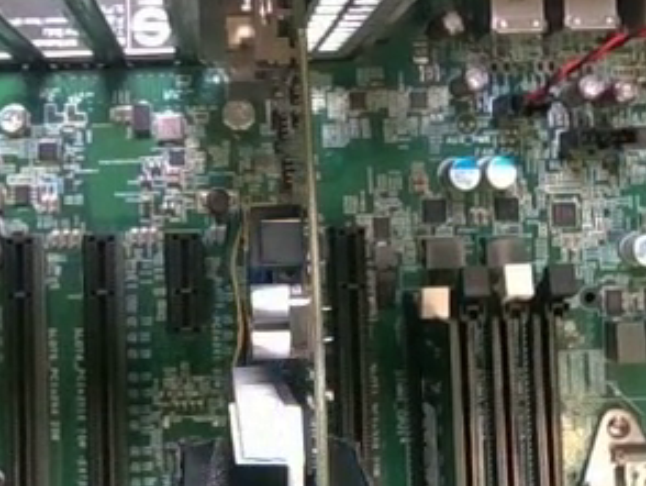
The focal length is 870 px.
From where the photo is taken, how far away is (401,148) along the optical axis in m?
0.228

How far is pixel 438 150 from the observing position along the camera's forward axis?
22.9 cm

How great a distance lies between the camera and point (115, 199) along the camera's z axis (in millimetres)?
219

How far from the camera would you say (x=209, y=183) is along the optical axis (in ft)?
0.728

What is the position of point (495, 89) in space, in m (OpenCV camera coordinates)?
(0.044, -0.040, 0.230)

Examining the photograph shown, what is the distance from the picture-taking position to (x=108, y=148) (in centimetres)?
21.8

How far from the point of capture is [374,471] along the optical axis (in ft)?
0.749

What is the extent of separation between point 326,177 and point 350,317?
0.036m

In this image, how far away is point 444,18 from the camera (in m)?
0.217

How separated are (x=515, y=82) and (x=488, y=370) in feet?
0.242

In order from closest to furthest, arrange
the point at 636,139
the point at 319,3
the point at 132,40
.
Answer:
1. the point at 319,3
2. the point at 132,40
3. the point at 636,139

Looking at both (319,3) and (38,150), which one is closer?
(319,3)

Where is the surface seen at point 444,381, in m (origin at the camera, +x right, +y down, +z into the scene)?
(0.029, 0.033, 0.220)

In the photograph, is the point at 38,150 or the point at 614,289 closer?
the point at 38,150

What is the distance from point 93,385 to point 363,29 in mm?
110

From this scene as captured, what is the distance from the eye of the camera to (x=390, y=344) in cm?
22.9

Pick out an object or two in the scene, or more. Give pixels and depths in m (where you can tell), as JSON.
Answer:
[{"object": "green motherboard", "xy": [139, 159], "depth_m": 0.219}, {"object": "gpu", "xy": [275, 269]}]

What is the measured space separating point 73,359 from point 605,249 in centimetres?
13.9
